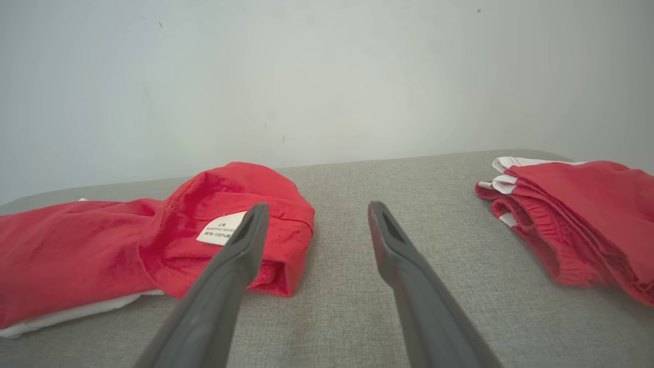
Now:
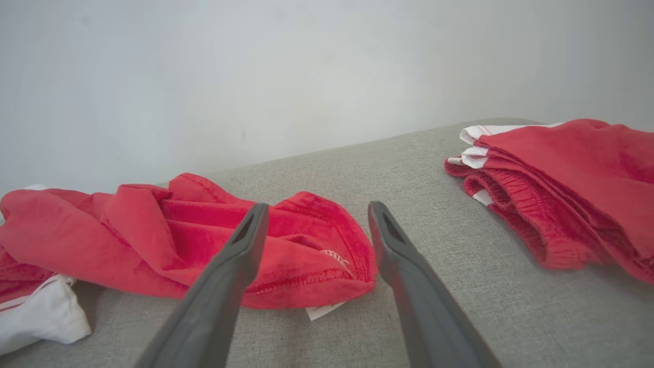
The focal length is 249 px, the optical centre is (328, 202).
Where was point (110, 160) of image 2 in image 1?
[162, 148]
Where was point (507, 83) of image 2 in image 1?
[538, 117]
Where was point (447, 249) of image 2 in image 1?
[473, 259]
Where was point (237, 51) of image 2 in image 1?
[291, 64]
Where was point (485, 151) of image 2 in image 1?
[514, 180]
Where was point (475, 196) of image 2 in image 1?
[501, 218]
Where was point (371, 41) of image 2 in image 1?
[414, 67]
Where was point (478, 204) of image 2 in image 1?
[503, 225]
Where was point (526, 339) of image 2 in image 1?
[536, 336]
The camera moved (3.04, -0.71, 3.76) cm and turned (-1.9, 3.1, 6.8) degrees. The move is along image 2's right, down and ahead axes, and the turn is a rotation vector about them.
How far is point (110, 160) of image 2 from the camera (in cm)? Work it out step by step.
Same point in image 1: (162, 148)
Lens distortion: too large to triangulate
Estimated depth ≈ 51.2 cm
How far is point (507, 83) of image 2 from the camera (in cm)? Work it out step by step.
Same point in image 1: (538, 117)
Lens distortion: small
Corrected for the turn = (538, 117) rotated by (1.9, -3.1, -6.8) degrees = (507, 89)
Disparity in y = 89 - 83 = 6 px, too small to triangulate
Estimated depth ≈ 50.1 cm
